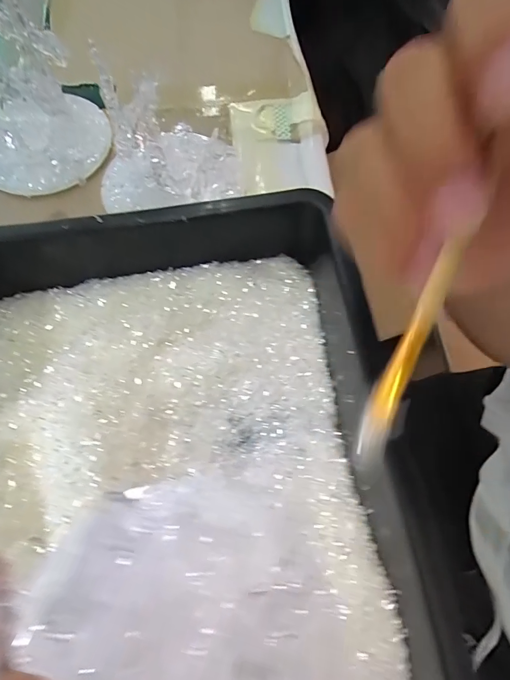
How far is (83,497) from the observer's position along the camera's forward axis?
0.22 metres

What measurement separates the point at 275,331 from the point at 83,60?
65.0 centimetres

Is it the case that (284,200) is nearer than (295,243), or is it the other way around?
(284,200)

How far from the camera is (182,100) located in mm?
670

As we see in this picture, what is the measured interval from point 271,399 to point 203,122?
0.991ft

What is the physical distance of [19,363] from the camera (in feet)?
0.87

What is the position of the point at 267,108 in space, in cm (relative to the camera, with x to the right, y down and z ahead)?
(1.3, -24.2, 40.9)

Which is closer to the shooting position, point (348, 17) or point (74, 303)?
point (74, 303)

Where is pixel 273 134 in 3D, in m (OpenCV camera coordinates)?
(0.019, -0.208, 0.396)

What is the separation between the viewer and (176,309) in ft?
0.94

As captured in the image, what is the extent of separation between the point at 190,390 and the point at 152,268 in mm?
92

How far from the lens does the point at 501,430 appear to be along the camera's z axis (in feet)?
1.19

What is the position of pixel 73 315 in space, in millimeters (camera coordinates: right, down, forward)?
(-128, -17, 275)

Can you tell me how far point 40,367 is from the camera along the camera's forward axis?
0.26m

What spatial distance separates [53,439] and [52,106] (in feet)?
0.90

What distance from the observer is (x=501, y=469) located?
34.3 centimetres

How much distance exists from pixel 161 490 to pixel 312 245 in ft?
0.64

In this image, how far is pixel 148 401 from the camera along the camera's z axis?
26.5cm

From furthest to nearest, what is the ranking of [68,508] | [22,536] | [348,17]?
1. [348,17]
2. [22,536]
3. [68,508]

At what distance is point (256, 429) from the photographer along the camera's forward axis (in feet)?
0.91

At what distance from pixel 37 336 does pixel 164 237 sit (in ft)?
0.38

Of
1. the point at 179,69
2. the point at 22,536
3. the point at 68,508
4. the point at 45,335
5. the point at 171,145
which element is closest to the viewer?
the point at 68,508

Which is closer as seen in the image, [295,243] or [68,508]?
[68,508]
